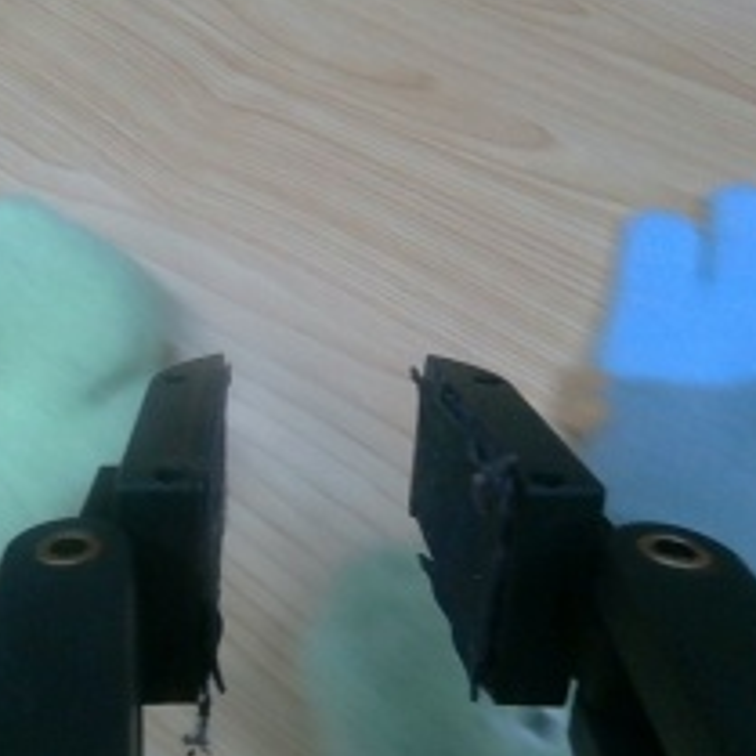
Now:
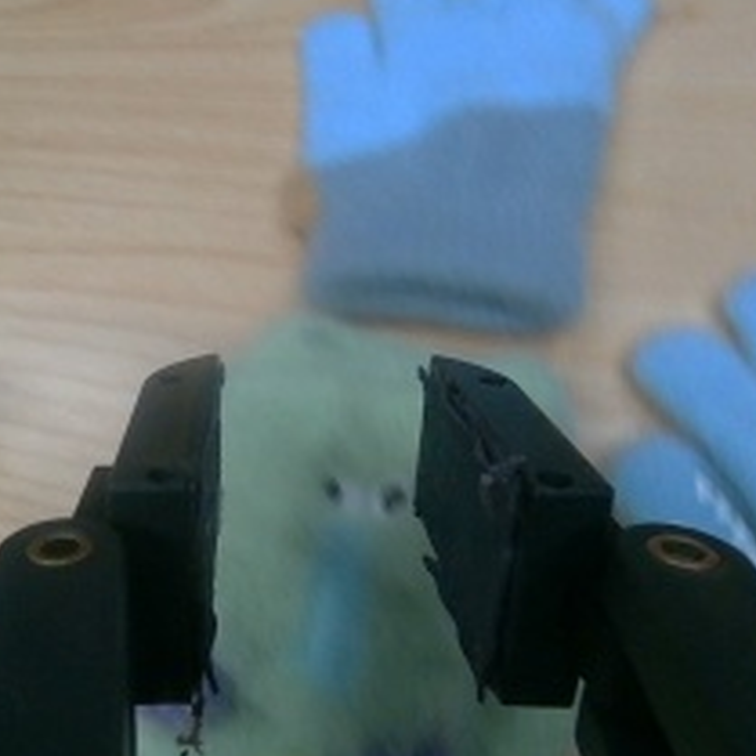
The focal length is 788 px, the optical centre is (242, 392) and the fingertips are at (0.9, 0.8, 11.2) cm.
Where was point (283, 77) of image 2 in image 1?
[595, 254]
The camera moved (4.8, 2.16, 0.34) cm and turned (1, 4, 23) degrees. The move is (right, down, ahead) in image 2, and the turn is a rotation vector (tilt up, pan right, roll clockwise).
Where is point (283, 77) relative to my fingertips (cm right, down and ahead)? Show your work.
Same point in image 1: (595, 254)
Lens distortion: small
Corrected for the turn = (595, 254) rotated by (-1, -4, -23) degrees = (455, 159)
Parallax in x = 455 - 283 = 172 px
Pixels from centre = 455 - 242 = 213 px
Depth = (focal length * move right - pixels from centre * move ahead) / parallax = (788 * 4.8 - 213 * 0.34) / 172 = (3782.4 - 72.42) / 172 = 3709.98 / 172 = 21.6 cm
Right of the camera = (x - centre x) * depth / focal length = (283 - 242) * 21.6 / 788 = 1.1 cm
Down from the camera = (y - centre y) * depth / focal length = (77 - 392) * 21.6 / 788 = -8.6 cm
Offset = (right, down, depth) - fingertips = (1.1, -8.6, 21.6) - (0.9, 0.8, 11.2) = (0.2, -9.4, 10.4) cm
Between the fingers? no
